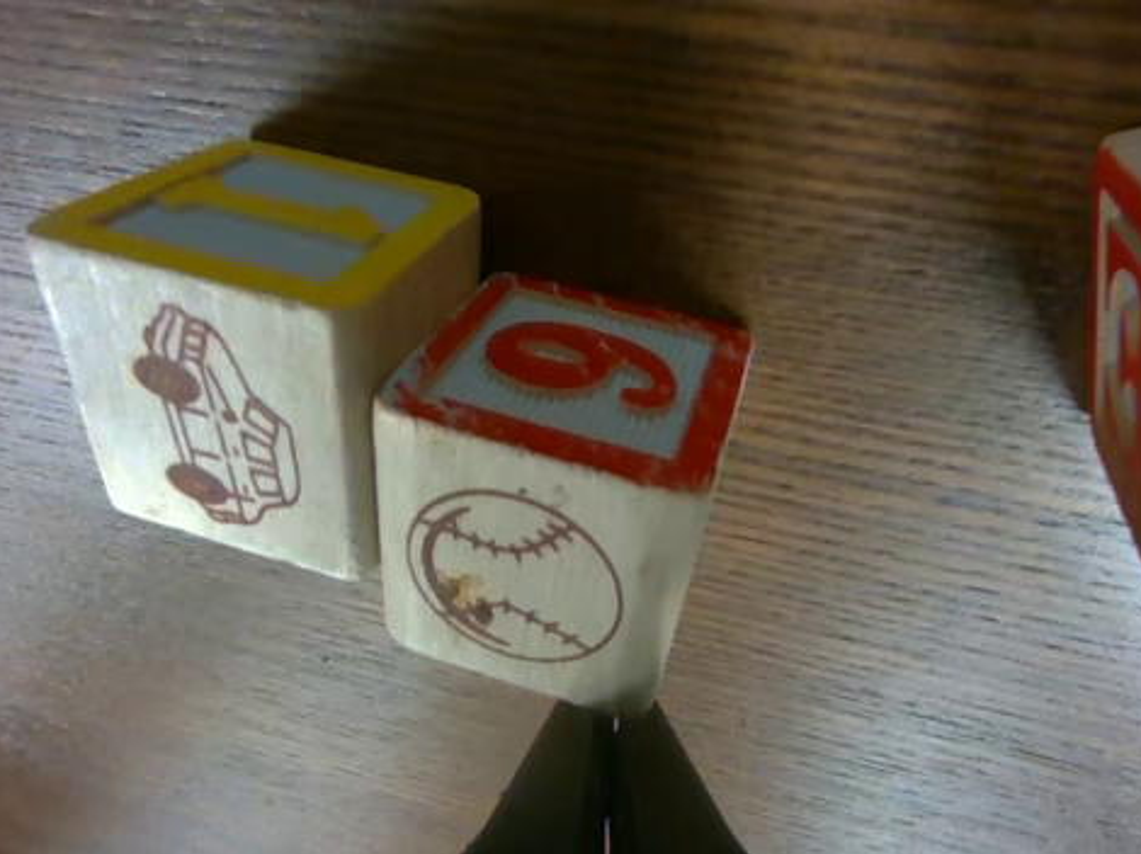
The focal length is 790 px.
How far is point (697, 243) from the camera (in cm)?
8.1
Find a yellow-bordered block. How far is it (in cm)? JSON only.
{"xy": [253, 270], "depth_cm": 6.4}
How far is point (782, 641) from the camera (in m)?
0.109
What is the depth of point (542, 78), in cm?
7.6
